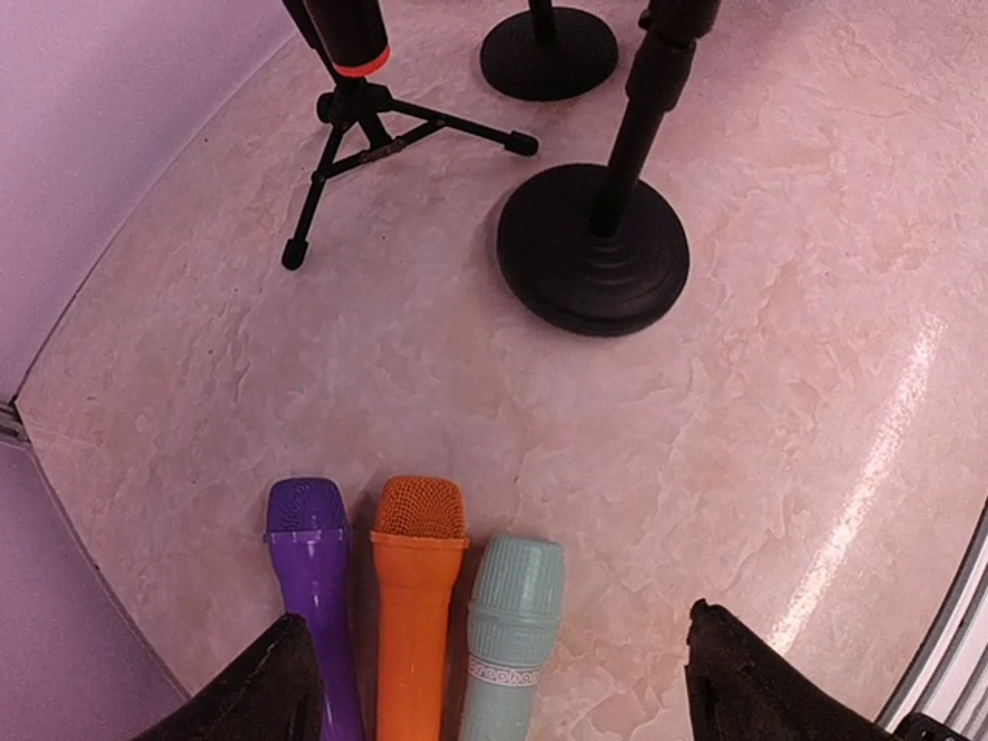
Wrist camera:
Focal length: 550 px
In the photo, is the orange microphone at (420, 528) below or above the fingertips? Above.
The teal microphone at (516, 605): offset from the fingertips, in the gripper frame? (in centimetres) 0.9 centimetres to the right, 11.1 centimetres down, 10.0 centimetres forward.
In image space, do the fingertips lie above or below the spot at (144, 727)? Above.
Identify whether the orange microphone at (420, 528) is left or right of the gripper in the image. Left.
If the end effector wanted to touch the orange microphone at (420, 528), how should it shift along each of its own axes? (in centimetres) 3.6 centimetres to the left, 8.8 centimetres down, 12.8 centimetres forward.
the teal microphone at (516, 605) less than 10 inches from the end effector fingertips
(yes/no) Yes.
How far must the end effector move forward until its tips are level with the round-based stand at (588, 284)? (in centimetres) 21.7 centimetres.
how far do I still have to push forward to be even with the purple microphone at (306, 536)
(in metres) 0.132 metres.
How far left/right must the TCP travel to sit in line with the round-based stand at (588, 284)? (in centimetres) 5.0 centimetres to the right.
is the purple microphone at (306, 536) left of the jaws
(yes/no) Yes.
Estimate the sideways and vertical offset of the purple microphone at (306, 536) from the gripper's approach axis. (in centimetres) 9.6 centimetres to the left, 10.0 centimetres down.
